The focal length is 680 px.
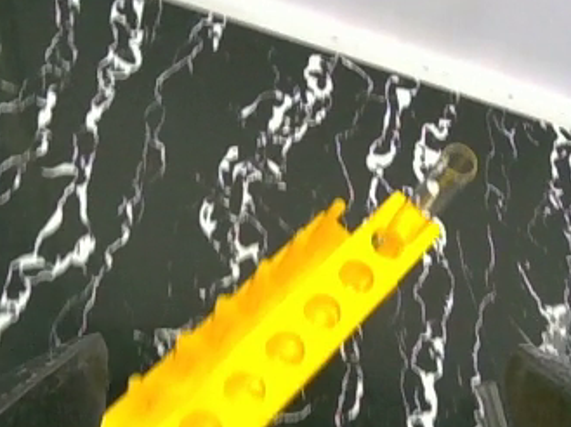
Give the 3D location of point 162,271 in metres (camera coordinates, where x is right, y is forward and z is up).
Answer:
(-0.084, 0.468, -0.041)

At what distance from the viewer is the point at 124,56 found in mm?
551

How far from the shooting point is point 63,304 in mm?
442

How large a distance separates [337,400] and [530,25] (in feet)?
1.166

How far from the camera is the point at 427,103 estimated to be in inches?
23.53

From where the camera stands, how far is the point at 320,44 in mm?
604

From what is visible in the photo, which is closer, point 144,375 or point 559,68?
point 144,375

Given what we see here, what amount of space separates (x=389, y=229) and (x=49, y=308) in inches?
8.79

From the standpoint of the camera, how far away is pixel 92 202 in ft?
1.583

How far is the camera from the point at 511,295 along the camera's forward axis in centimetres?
51.9

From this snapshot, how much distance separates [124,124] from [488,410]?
339mm

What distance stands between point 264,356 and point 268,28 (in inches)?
13.29

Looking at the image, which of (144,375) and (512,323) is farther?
(512,323)

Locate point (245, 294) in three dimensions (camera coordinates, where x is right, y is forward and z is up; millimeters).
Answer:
(-25, 435, -52)

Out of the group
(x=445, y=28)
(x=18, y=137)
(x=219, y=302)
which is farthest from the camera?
(x=445, y=28)

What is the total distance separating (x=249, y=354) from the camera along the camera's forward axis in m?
0.356

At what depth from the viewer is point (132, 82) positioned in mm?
541

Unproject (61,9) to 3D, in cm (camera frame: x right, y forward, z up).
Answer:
(-17.8, 56.1, 16.1)

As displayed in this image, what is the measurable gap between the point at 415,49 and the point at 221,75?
0.594ft

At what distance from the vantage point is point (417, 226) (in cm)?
41.9

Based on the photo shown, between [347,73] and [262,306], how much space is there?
0.835 feet

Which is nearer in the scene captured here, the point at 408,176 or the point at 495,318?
the point at 495,318

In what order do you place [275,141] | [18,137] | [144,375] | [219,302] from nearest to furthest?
[144,375], [219,302], [18,137], [275,141]
